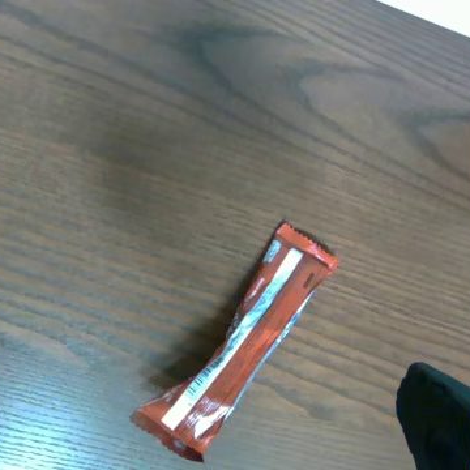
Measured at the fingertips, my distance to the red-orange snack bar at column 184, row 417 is 18 centimeters.
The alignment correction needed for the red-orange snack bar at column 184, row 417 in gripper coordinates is 1 centimeter left and 14 centimeters down.
